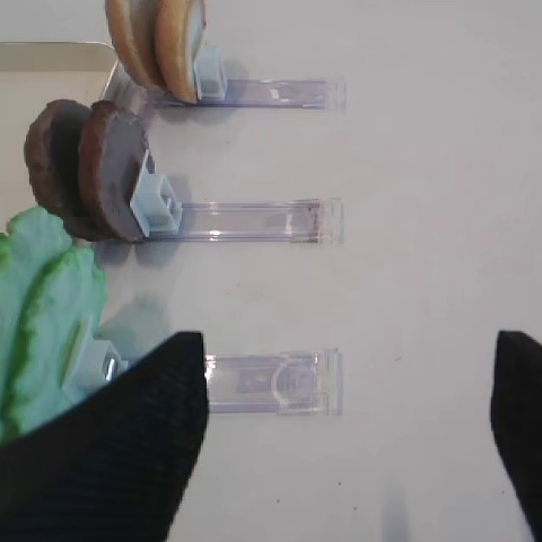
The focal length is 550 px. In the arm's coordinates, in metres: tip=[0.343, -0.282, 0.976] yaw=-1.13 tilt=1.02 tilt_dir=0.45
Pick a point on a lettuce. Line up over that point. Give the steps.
Lettuce: pixel (32, 304)
Spot straight below the gripper: (352, 529)
Offset right in the picture ≈ -0.129 m
Offset up in the picture ≈ 0.064 m
Picture right, in the arm's axes = (cos(yaw), sin(yaw)) = (cos(-1.13), sin(-1.13)) = (0.427, -0.904)
Picture up, in the arm's axes = (-sin(yaw), cos(yaw)) = (0.904, 0.427)
Move = offset right × picture right + offset up × picture up = -0.129 × (0.427, -0.904) + 0.064 × (0.904, 0.427) = (0.003, 0.144) m
Goal = tip + move = (0.343, -0.282) + (0.003, 0.144) = (0.346, -0.138) m
Distance to move = √(0.003² + 0.144²) = 0.144 m
Already lined up (within 0.02 m)? 0.144 ≥ 0.02, so no
